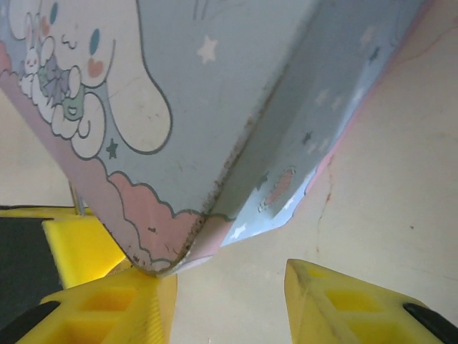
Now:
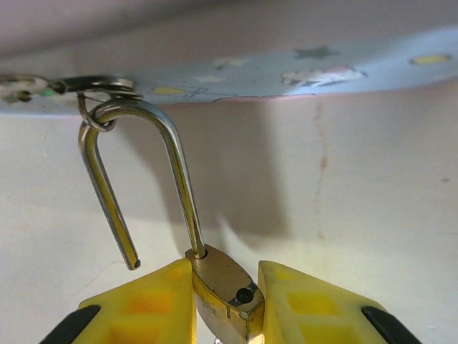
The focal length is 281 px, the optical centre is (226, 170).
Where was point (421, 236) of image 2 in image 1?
[389, 265]
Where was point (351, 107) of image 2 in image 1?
[354, 162]
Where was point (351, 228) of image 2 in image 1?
[340, 248]
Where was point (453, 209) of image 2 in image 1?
[414, 249]
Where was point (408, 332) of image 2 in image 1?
on the gripper
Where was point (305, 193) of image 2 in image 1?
[312, 216]
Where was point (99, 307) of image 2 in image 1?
on the gripper
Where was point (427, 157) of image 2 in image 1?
[402, 208]
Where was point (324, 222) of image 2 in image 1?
[321, 240]
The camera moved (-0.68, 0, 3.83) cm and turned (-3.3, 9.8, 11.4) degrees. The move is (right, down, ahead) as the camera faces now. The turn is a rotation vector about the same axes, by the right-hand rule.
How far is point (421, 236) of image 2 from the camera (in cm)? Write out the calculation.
In image 1: (389, 265)
Lens distortion: small
Corrected for the turn = (389, 265) rotated by (3.3, -9.8, -11.4) degrees = (341, 214)
Parallax in x = 341 - 421 = -80 px
Pixels from centre = 341 - 226 = 115 px
Depth = (focal length × move right - pixels from centre × move ahead) / parallax = (281 × (-0.68) - 115 × 3.83) / (-80) = (-191.08 - 440.45) / (-80) = -631.53 / (-80) = 7.9 cm
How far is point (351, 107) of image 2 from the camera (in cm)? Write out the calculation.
In image 1: (354, 162)
Lens distortion: small
Corrected for the turn = (354, 162) rotated by (3.3, -9.8, -11.4) degrees = (295, 128)
Parallax in x = 295 - 351 = -56 px
Pixels from centre = 295 - 226 = 69 px
Depth = (focal length × move right - pixels from centre × move ahead) / parallax = (281 × (-0.68) - 69 × 3.83) / (-56) = (-191.08 - 264.27) / (-56) = -455.35 / (-56) = 8.1 cm
